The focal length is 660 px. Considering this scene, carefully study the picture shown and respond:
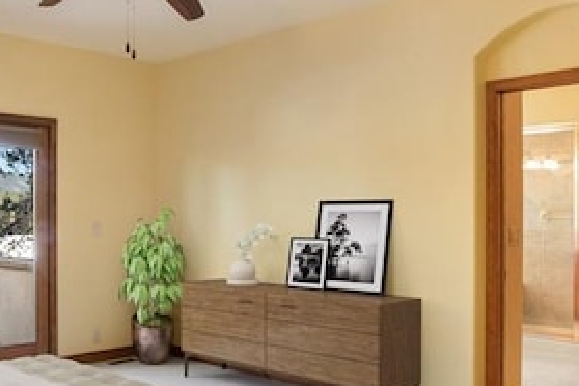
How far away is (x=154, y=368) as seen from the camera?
572cm

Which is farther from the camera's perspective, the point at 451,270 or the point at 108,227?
the point at 108,227

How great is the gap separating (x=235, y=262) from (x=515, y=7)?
105 inches

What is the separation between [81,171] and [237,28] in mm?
1884

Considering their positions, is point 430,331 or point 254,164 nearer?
point 430,331

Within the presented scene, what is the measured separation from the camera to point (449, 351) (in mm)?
4557

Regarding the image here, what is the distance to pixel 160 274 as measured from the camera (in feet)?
19.0

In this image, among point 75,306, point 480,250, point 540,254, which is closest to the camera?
point 480,250

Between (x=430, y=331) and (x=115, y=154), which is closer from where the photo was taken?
(x=430, y=331)

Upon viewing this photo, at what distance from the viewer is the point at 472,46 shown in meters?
4.49

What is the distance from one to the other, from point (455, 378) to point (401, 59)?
219 cm

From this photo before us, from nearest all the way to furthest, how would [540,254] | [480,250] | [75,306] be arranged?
[480,250] < [75,306] < [540,254]

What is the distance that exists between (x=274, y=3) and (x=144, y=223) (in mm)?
2493

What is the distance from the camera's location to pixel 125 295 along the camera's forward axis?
6.01 meters

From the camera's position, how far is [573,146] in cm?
765

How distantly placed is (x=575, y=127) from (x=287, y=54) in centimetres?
370

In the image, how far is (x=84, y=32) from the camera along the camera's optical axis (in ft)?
17.3

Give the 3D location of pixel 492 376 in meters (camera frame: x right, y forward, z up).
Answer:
(1.28, 4.53, -1.19)

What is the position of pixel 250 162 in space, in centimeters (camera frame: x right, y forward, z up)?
(-37, 572, 26)

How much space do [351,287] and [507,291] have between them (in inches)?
42.5

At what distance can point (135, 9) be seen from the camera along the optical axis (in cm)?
474

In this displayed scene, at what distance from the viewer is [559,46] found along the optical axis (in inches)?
170

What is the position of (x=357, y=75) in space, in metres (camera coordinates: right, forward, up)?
(0.47, 5.04, 0.86)
